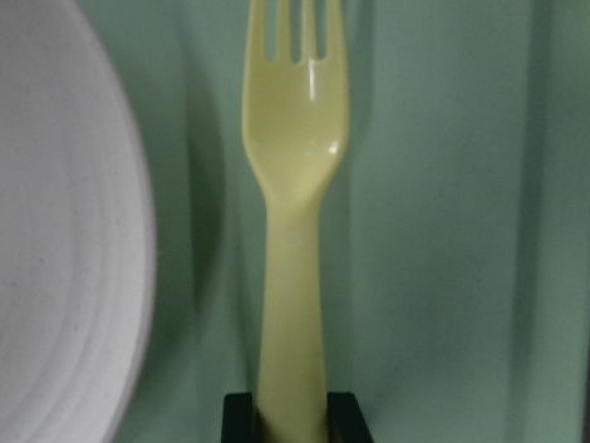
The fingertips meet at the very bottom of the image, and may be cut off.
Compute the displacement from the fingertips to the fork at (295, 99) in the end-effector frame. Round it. right: 0 centimeters, up: 9 centimeters and back: 0 centimeters
